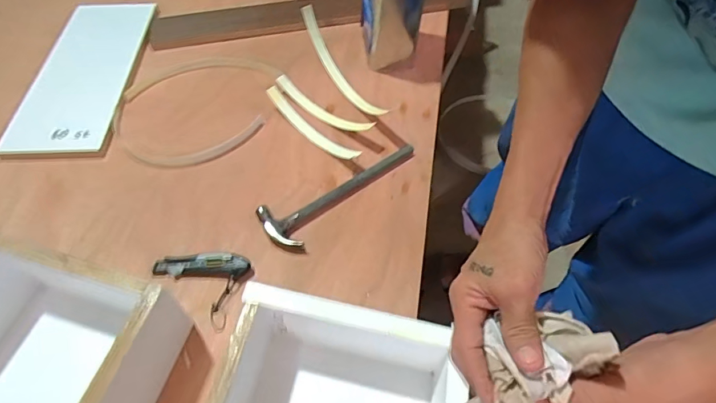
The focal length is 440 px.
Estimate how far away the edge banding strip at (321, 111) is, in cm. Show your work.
Edges: (275, 80), (367, 129)
Real size parallel to the image plane ~ 21.2 cm
Apparent size = sqrt((367 - 275)**2 + (129 - 80)**2) = 104 px
Distance = focal length * real size / apparent size = 440 * 21.2 / 104 = 89.7 cm
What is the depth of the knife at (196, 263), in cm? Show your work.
Edges: (153, 264), (252, 267)
Real size parallel to the image plane ~ 15.5 cm
Apparent size = sqrt((252 - 153)**2 + (267 - 264)**2) = 99 px
Distance = focal length * real size / apparent size = 440 * 15.5 / 99 = 68.9 cm
